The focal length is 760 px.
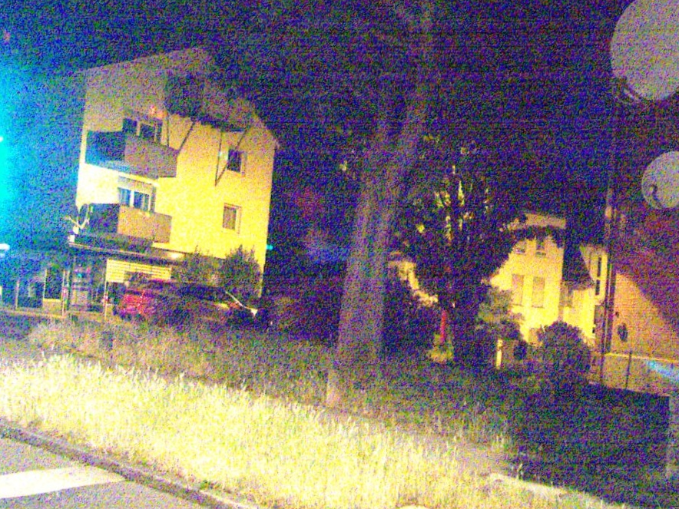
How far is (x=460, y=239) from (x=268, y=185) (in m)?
17.1

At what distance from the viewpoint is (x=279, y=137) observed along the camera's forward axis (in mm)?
39381

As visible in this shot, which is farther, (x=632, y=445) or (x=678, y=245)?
(x=678, y=245)

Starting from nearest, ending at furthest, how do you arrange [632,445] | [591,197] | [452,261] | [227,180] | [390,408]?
[632,445]
[390,408]
[452,261]
[227,180]
[591,197]

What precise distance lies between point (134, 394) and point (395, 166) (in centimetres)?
559

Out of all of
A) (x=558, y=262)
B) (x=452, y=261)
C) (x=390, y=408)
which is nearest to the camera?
(x=390, y=408)

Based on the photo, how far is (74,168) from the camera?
30.8 metres

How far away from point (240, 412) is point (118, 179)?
26.1m

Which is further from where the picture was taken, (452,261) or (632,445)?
(452,261)

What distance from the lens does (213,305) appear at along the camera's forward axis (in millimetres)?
23265

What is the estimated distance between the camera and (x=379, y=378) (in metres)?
11.3

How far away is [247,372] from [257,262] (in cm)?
2204

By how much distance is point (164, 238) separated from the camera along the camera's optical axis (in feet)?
107

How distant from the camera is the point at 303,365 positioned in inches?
484

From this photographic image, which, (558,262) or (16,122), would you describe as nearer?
(16,122)

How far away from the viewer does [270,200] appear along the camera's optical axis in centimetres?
3924

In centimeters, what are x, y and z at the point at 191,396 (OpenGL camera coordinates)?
(-161, -151, -846)

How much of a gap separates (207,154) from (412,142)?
2533 cm

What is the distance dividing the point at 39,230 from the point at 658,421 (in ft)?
86.8

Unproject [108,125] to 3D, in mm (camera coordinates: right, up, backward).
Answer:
(-9071, 4882, -31659)

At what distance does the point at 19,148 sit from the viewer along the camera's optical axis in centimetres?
3315

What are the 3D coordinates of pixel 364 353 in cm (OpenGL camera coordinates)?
(41, -151, -1194)

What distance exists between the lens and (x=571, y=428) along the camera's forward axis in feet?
32.1
